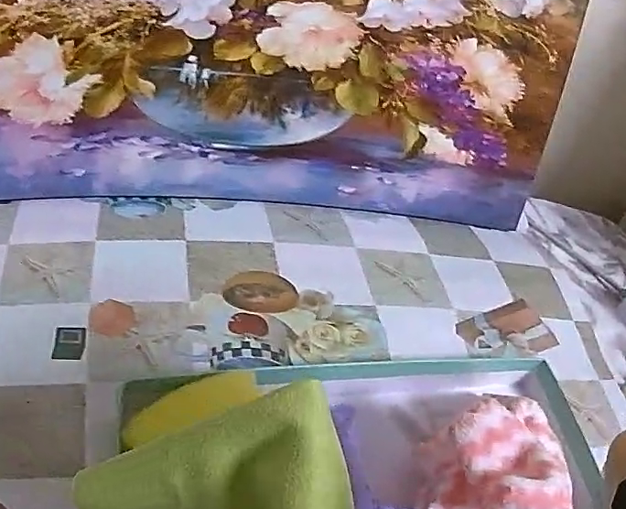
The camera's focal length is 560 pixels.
Operator: Between the point at <331, 469> and the point at <277, 227>, what's closest to the camera?
Robot: point at <331, 469>
Operator: Next, the distance between the point at <331, 469> and the point at <555, 69>. I need it in m. Just the number.
Robot: 0.476
Operator: How far away from the viewer does the point at <221, 111> sit? I need it in m. Just the number.
Robot: 0.428
Operator: distance camera the point at <555, 69>
I need it in m. Just the number.
Robot: 0.473
Operator: Between the point at <461, 215> and the point at <277, 227>, how far is it? I need it in m. Just the number.
Robot: 0.184
Operator: Work out which of the point at <53, 328> and the point at <461, 215> is closer to the camera.
Robot: point at <53, 328>
Operator: Depth of the point at <501, 87> from the viewer? I need it in m. Just the number.
Robot: 0.471
